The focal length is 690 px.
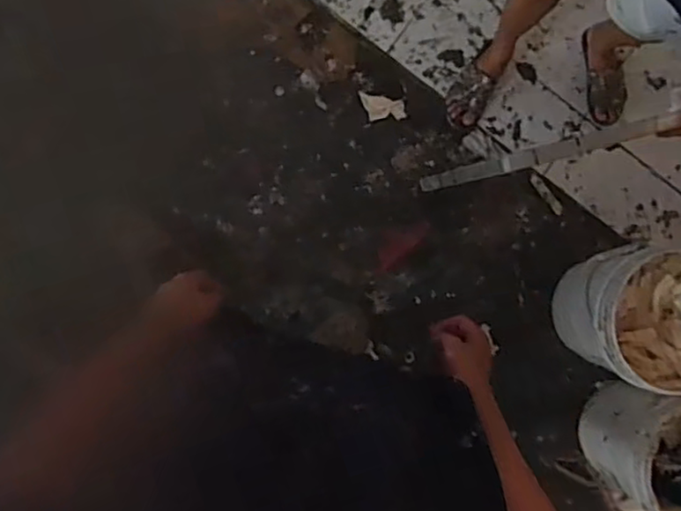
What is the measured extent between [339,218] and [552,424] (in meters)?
0.747

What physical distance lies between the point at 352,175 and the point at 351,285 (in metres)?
0.268

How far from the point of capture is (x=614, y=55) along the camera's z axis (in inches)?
64.84

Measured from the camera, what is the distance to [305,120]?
1.675 meters

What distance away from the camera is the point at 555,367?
5.598 feet

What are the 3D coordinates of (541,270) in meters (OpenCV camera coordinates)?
(0.506, 0.039, 1.711)

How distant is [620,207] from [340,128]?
736 mm

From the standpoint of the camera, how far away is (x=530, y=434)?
5.673 feet

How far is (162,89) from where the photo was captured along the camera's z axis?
163.9cm

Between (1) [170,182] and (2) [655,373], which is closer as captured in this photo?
(2) [655,373]

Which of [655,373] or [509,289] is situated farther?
[509,289]

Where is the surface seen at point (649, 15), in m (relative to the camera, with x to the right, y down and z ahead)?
(0.470, -0.365, 1.018)

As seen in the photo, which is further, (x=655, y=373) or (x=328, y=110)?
(x=328, y=110)

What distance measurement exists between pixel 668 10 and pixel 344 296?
0.966 metres

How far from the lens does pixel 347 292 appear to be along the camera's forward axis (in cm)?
167.7

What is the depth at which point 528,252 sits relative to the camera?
170.8 centimetres

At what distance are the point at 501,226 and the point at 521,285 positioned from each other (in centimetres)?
15.7

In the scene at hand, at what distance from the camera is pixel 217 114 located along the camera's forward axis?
1.652 metres

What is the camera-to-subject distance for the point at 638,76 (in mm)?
1646

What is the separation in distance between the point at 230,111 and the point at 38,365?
2.533ft

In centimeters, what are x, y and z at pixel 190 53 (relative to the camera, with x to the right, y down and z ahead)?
(-34.9, -47.3, 162.9)
